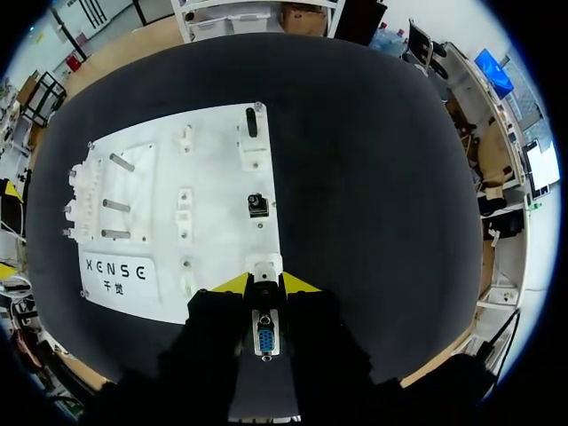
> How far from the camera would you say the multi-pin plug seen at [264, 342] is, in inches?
3.3 in.
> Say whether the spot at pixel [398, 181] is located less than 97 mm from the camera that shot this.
No.
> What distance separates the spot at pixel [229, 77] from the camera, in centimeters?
22.2 cm.
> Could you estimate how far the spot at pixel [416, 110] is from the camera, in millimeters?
238 mm.
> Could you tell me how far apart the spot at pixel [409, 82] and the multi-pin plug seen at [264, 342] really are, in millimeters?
488 mm.
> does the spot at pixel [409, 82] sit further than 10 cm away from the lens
Yes.
